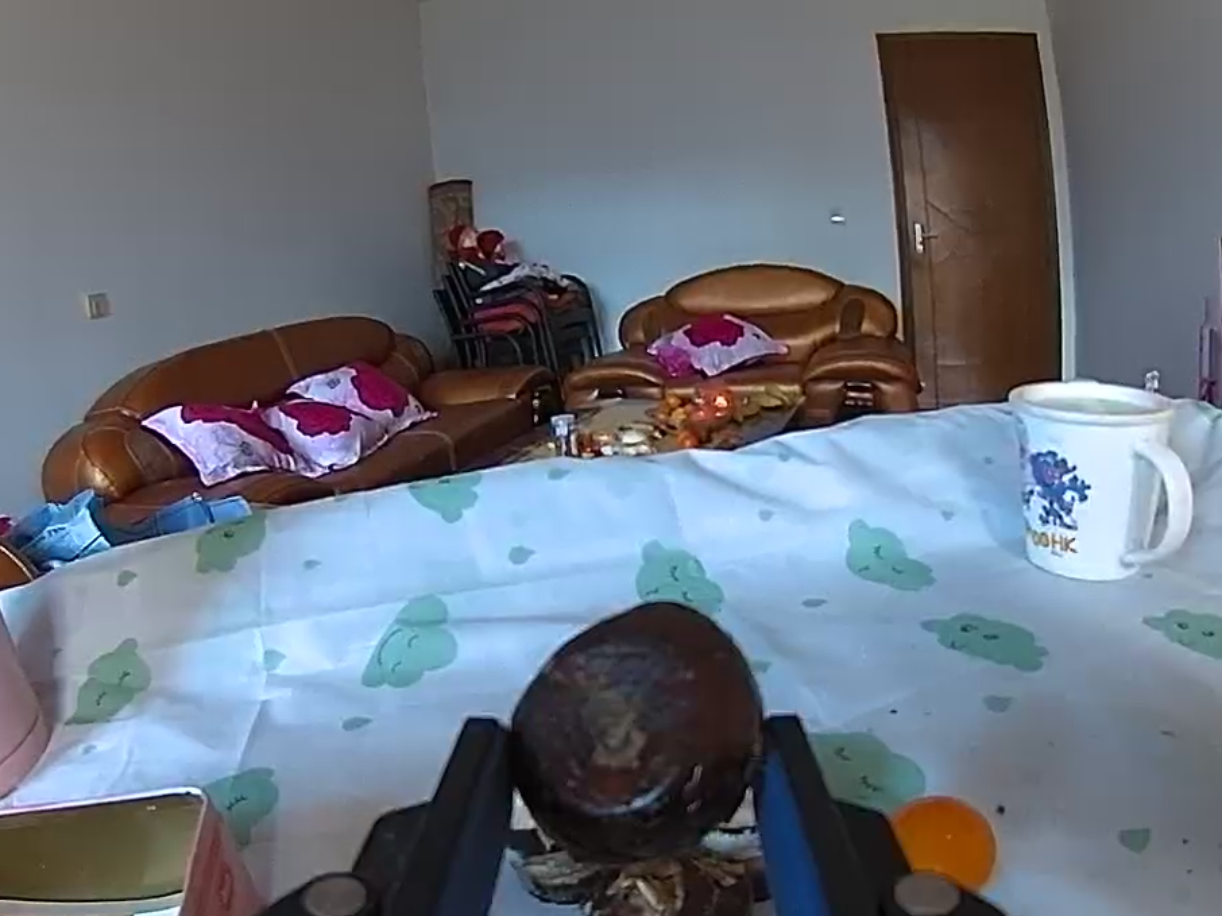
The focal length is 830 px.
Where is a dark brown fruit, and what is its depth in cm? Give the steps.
Position in the image: (635, 731)
Edges: (537, 821), (741, 654)
Apparent size = sqrt((741 - 537)^2 + (821 - 654)^2) = 264 px
Actual size: about 3.7 cm
Distance = focal length * actual size / apparent size = 830 * 3.7 / 264 = 11.6 cm
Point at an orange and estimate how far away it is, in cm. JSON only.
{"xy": [942, 835], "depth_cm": 20.5}
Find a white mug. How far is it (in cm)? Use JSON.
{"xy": [1099, 458], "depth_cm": 37.9}
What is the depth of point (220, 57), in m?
2.817
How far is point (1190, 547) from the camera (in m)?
0.410
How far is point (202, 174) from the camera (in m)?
2.844
